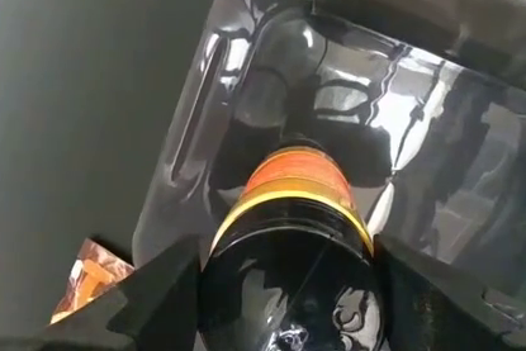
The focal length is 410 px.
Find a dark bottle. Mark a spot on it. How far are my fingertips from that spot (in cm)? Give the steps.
Where the fingertips would meet: at (288, 251), depth ≈ 11.0 cm
Dark bottle: at (290, 298), depth ≈ 9.0 cm
Forward = object depth - fingertip depth = 9.0 - 11.0 = -2.0 cm
Right of the fingertips ≈ -0.1 cm
Down from the fingertips ≈ 0.7 cm
Distance = √(forward² + right² + down²) = √((-2.0)² + (-0.1)² + 0.7²) = 2.1 cm
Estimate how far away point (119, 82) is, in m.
0.217
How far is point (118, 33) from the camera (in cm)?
21.2
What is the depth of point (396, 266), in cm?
9.0
